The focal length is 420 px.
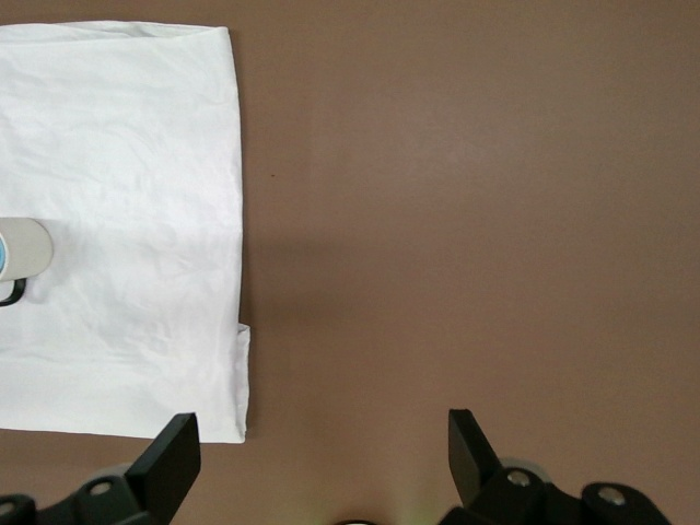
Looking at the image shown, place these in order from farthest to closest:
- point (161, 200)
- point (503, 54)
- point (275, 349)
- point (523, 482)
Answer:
1. point (275, 349)
2. point (161, 200)
3. point (503, 54)
4. point (523, 482)

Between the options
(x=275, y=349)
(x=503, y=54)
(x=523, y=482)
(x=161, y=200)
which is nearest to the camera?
(x=523, y=482)

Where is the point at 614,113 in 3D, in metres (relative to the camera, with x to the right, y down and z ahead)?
(0.350, -0.202, 0.561)

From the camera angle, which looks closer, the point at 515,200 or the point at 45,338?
the point at 515,200

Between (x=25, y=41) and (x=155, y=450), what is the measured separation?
69.1 cm

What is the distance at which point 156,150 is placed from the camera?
0.59 m

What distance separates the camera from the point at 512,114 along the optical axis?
0.57 metres

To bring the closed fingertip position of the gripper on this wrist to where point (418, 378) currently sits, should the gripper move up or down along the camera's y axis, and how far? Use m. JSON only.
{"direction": "down", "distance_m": 0.116}

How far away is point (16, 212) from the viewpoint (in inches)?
23.71

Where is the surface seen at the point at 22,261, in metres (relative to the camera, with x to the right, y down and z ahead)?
(-0.440, -0.003, 0.559)

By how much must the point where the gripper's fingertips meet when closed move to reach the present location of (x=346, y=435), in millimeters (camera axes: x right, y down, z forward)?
(0, 213, 507)

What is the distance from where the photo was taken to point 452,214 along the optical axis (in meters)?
0.60

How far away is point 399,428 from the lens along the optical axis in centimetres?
66.4

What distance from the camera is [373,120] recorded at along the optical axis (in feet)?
1.90

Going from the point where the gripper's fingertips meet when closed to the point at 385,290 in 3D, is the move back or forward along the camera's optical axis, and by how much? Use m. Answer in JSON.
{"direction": "forward", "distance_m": 0.459}

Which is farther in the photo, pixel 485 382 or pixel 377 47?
pixel 485 382

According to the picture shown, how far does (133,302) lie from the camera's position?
0.63 metres

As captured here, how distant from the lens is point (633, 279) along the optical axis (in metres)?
0.60

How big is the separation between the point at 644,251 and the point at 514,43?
34.0cm

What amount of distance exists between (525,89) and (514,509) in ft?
1.91

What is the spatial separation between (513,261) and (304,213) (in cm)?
30.7

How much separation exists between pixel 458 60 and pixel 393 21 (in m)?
0.10

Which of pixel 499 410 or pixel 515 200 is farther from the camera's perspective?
pixel 499 410

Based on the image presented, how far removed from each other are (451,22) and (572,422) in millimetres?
607

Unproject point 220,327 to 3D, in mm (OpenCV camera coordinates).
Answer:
(-196, 94, 626)

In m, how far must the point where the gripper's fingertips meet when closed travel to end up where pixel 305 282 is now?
0.47

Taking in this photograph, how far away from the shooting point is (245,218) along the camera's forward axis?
24.15 inches
